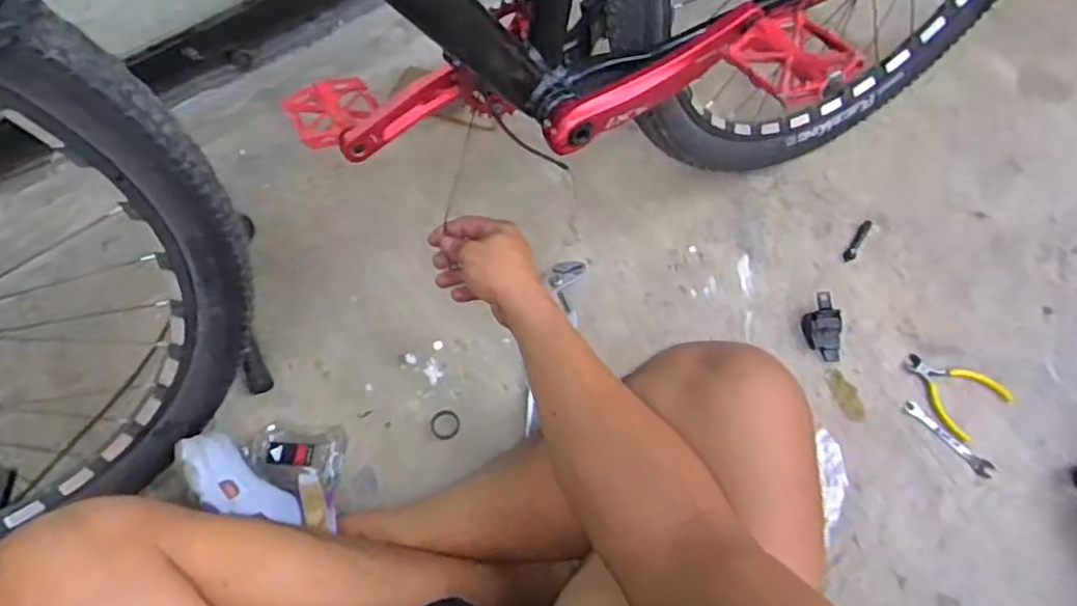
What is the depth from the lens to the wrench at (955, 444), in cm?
81.9
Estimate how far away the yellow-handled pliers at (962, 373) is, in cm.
84.7
